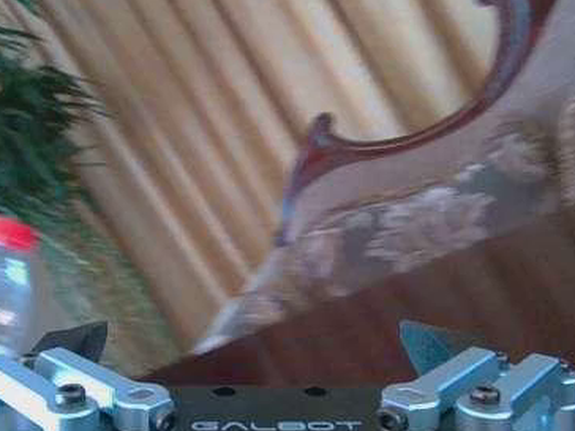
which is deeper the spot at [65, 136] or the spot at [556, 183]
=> the spot at [65, 136]
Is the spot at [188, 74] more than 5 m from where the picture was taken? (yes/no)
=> no
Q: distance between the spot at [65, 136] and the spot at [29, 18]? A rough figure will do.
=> 0.8 m
